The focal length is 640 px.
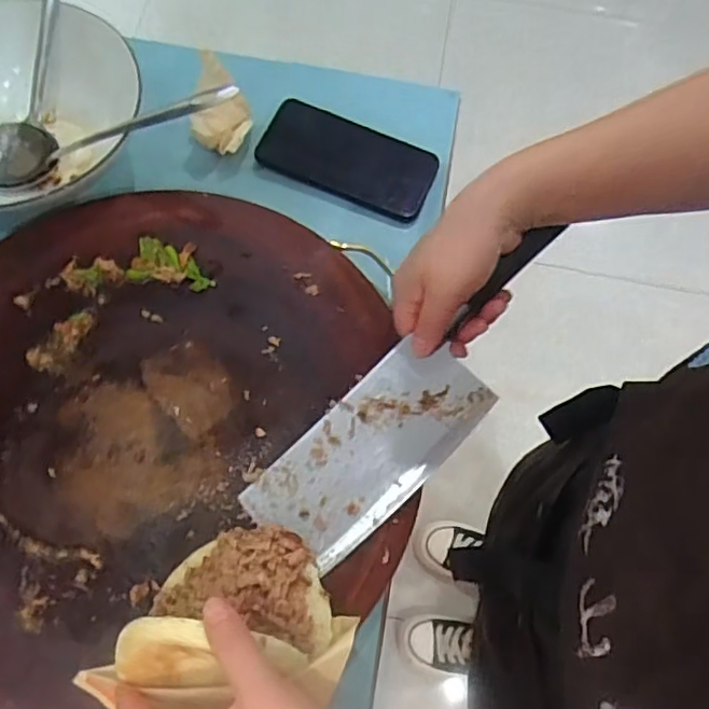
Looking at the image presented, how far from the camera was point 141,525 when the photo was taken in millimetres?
430

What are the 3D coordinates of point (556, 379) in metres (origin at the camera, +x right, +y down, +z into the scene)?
(0.428, 0.054, 1.351)

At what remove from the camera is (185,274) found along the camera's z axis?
49.0 cm

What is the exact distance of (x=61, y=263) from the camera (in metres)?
0.493

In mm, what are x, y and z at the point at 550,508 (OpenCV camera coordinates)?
(151, 119, 494)

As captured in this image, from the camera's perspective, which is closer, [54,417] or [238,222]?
[54,417]

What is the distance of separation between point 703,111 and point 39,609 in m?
0.510

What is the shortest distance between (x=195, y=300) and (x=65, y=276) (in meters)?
0.101

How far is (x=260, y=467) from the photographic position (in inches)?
17.50

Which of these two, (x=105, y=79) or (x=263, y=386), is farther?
(x=105, y=79)

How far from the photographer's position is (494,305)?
1.426ft

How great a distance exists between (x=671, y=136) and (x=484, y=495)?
1.022 m

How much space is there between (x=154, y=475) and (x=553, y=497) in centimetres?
30.1

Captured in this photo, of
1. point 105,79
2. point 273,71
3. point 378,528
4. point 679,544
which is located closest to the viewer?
point 679,544

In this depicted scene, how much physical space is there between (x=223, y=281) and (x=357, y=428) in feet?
0.518

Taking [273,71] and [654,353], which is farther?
[654,353]

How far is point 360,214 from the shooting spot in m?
0.559

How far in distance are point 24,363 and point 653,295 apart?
4.805 feet

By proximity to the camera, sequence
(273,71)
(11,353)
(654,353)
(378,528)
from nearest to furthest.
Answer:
(378,528)
(11,353)
(273,71)
(654,353)

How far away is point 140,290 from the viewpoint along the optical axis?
19.24 inches

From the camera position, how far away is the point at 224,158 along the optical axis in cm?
57.7

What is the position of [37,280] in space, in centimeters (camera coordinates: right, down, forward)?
(-24.2, -5.6, 48.7)

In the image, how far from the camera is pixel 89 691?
1.261ft
